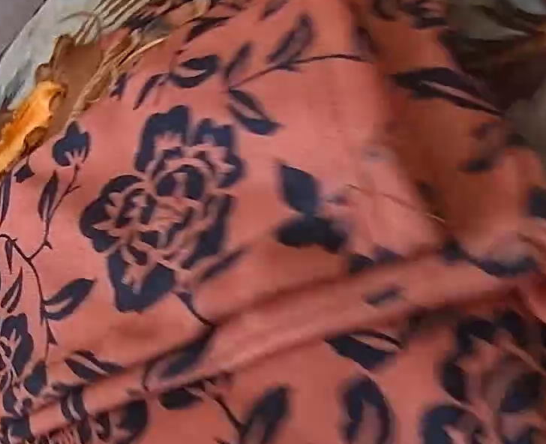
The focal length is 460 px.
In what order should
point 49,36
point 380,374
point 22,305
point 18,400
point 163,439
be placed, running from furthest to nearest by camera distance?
point 49,36
point 22,305
point 18,400
point 163,439
point 380,374

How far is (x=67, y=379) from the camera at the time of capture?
160mm

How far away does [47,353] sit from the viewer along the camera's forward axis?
17.2 cm

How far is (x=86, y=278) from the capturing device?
0.578 ft

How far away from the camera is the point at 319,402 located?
12.5cm

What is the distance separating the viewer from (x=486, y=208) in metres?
0.120

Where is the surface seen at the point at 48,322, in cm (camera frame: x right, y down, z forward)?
(-9.7, 3.9, 17.9)

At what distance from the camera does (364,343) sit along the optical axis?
12.7 centimetres

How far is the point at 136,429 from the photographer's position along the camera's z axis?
149 millimetres

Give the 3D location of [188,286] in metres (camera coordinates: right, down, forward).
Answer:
(-0.028, 0.021, 0.150)

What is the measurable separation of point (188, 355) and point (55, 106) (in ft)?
0.679

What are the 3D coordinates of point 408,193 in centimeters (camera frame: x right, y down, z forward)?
(3.6, -0.9, 12.1)

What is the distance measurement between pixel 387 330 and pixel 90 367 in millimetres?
110

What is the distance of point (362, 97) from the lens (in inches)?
5.22

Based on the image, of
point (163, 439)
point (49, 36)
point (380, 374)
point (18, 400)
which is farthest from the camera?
point (49, 36)

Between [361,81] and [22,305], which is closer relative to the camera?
[361,81]

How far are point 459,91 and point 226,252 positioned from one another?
0.093 metres

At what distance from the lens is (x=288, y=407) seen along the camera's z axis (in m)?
0.129

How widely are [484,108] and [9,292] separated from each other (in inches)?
8.63

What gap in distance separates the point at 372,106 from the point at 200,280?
0.252ft

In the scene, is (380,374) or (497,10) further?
(497,10)

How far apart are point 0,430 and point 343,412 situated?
0.164 metres
